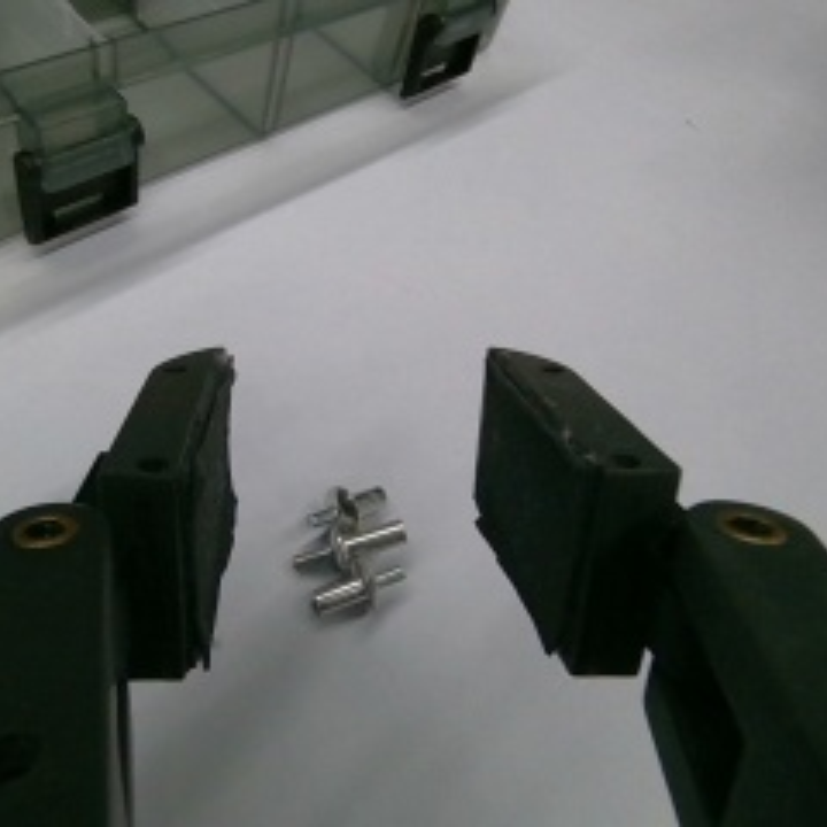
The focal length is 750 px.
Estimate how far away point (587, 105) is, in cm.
24.0
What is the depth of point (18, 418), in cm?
14.6
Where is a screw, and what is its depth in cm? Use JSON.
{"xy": [349, 508], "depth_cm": 14.2}
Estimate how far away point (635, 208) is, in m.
0.215
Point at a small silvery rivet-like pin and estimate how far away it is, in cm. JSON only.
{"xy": [349, 594], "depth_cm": 13.5}
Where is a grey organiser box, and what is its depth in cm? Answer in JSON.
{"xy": [1, 111], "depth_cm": 13.7}
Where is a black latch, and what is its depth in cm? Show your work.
Location: (80, 184)
Opposite edges: (21, 200), (137, 164)
Span in the image = √((137 - 21)² + (200 - 164)²) = 121 px
True span ≈ 2.6 cm
Depth = focal length · true span / span in the image = 750 · 2.6 / 121 = 16.1 cm
